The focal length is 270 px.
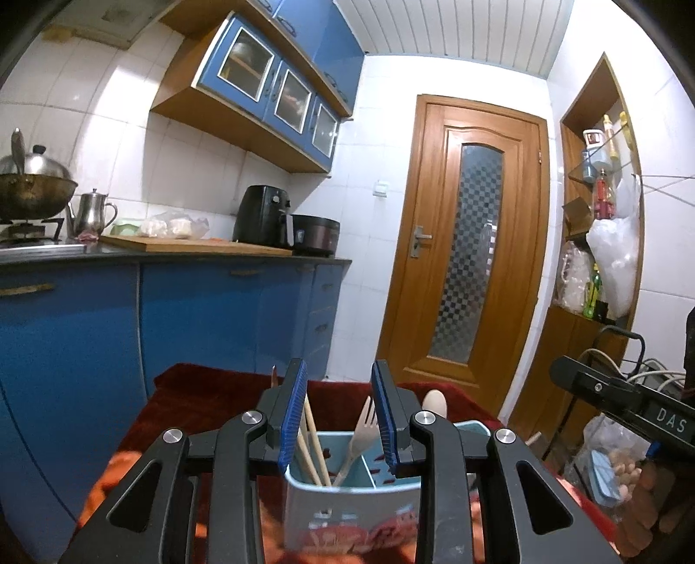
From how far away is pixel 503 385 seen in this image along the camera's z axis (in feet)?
4.374

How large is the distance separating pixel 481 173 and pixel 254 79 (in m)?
1.273

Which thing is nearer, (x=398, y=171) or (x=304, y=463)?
(x=304, y=463)

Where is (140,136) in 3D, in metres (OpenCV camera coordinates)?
(-0.776, -0.619, 0.670)

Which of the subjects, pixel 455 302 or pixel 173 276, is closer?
pixel 173 276

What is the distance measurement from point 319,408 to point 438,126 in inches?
64.83

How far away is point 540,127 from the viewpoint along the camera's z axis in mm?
1065

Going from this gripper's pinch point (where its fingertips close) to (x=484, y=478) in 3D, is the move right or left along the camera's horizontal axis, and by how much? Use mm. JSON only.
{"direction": "right", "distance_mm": 45}

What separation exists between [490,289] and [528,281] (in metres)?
0.244

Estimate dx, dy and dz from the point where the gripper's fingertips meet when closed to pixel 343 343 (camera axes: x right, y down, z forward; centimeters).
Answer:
(1.4, 26.0, 154.3)

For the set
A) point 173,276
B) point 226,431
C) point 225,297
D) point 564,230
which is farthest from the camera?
point 564,230

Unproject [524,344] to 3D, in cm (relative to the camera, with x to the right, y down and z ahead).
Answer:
(105.7, 27.5, 127.3)

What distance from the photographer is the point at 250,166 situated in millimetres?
1307

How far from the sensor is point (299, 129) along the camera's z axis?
113.7 centimetres

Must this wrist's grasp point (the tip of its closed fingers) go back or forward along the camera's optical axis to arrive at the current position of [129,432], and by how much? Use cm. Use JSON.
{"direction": "forward", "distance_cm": 9.0}

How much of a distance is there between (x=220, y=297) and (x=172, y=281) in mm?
181

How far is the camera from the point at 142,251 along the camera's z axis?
429 millimetres

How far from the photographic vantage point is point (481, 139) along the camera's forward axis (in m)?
1.237

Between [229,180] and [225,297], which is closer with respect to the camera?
[225,297]

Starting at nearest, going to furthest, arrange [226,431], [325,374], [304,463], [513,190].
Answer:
[226,431] < [304,463] < [513,190] < [325,374]

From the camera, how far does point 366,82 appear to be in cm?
141.0

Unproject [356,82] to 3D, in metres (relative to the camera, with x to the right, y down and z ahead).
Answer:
(0.103, -1.447, 1.376)

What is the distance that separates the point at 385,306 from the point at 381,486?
1362 mm

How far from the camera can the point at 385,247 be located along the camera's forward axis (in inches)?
59.94

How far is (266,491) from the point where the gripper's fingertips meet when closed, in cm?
20.2

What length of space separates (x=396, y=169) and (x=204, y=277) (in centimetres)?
126.9

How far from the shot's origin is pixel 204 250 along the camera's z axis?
59.5 cm
